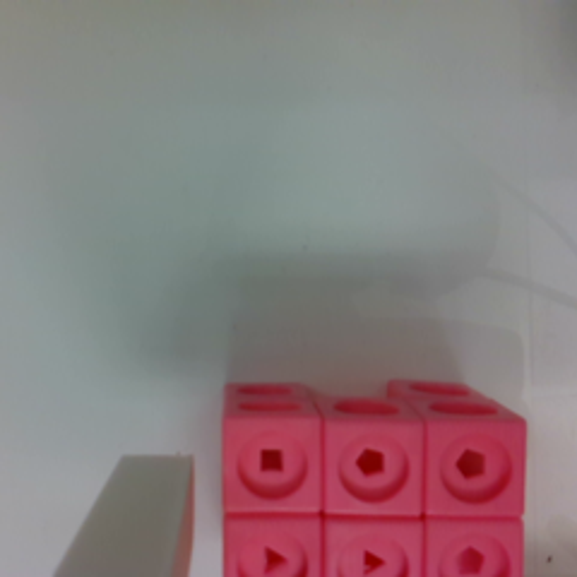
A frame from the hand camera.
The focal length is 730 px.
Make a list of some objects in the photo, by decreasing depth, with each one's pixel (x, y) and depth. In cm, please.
1. pink plastic cube: [395, 388], 17.4 cm
2. pink plastic cube: [287, 390], 17.2 cm
3. pink plastic cube: [354, 546], 14.7 cm
4. pink plastic cube: [272, 445], 14.7 cm
5. pink plastic cube: [371, 448], 14.7 cm
6. pink plastic cube: [474, 450], 14.7 cm
7. pink plastic cube: [453, 546], 14.6 cm
8. pink plastic cube: [263, 544], 14.6 cm

